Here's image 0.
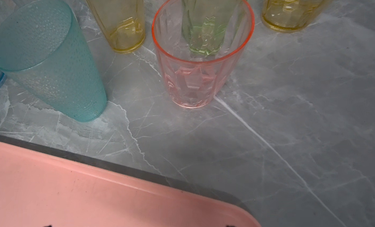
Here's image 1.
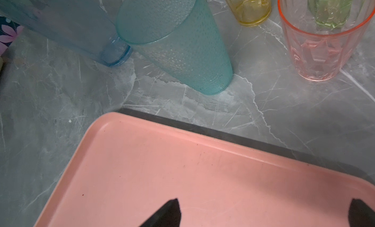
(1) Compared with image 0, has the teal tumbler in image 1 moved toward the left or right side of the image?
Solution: right
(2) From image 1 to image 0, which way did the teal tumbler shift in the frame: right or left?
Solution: left
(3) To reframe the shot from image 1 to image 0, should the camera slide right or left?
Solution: right
